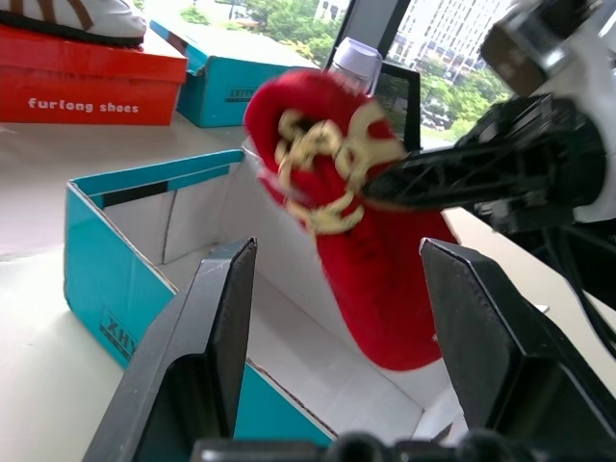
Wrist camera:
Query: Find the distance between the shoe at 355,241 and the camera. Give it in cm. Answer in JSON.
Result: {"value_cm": 16.9}
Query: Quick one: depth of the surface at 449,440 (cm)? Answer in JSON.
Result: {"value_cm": 19.5}
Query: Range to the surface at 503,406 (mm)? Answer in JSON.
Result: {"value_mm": 65}
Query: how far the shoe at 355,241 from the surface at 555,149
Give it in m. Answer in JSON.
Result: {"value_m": 0.091}
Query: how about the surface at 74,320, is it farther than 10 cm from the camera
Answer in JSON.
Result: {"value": true}
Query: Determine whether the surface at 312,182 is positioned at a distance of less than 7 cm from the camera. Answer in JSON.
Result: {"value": false}
